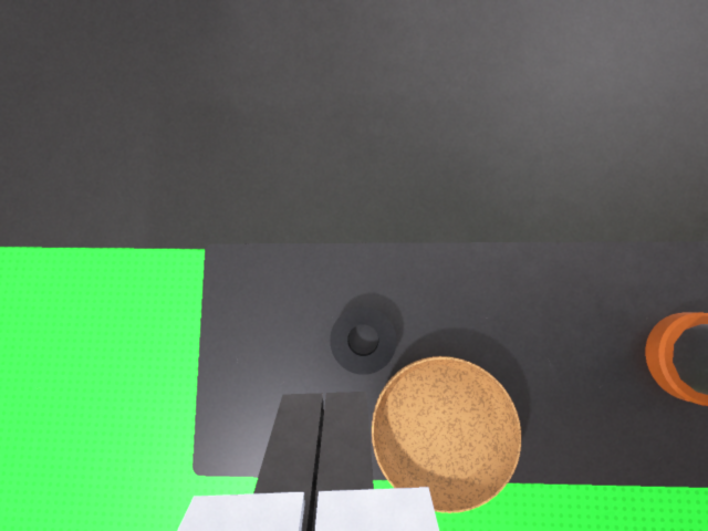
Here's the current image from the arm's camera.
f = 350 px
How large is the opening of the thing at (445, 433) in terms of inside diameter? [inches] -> 5.3
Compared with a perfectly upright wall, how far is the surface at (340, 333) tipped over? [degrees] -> 90
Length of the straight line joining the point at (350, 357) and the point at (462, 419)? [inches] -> 5.2
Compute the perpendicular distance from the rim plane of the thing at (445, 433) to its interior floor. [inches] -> 1.2
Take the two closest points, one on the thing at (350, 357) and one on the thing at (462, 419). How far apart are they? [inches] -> 0.5
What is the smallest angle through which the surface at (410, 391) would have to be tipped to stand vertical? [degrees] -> 90
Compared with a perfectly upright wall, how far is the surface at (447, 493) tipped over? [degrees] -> 26
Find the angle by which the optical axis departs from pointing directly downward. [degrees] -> 8
